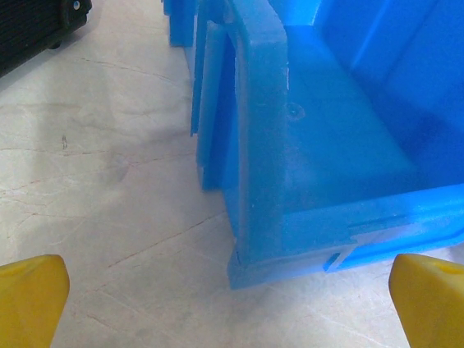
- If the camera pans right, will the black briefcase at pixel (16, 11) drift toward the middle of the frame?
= no
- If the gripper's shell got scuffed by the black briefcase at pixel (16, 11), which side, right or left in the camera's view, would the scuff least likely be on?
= right
